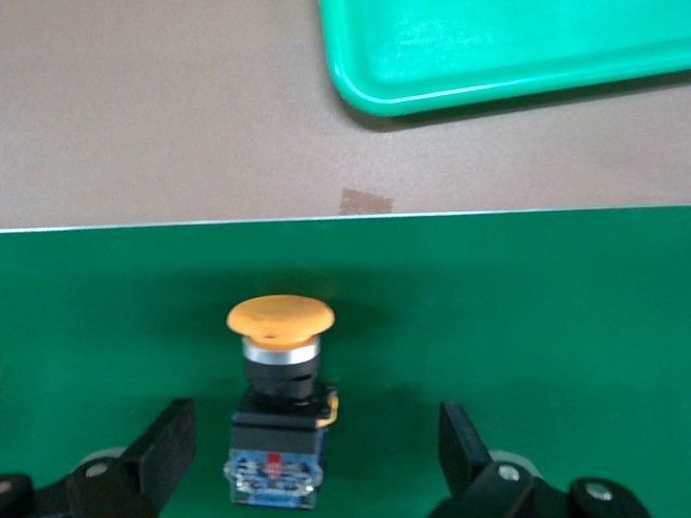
Query: Looking at this photo, is the spot at [402, 349] or the yellow-capped button at [279, 324] farther from where the picture was taken?
Result: Looks like the spot at [402, 349].
Query: Which is closer to where the photo was taken from, the spot at [592, 59] or the spot at [472, 264]?
Result: The spot at [472, 264] is nearer.
Query: The spot at [435, 401] from the yellow-capped button at [279, 324], distance?
Result: Somewhere around 76 mm.
Query: Compute the depth of the spot at [569, 396] in camera coordinates.
Result: 173 mm.
Query: Seen from the camera, which is farther off, the spot at [614, 174] or the spot at [131, 421]?
Result: the spot at [614, 174]
Query: 300 mm: is the spot at [435, 401] farther than that from the camera? Yes or no?
Result: No.
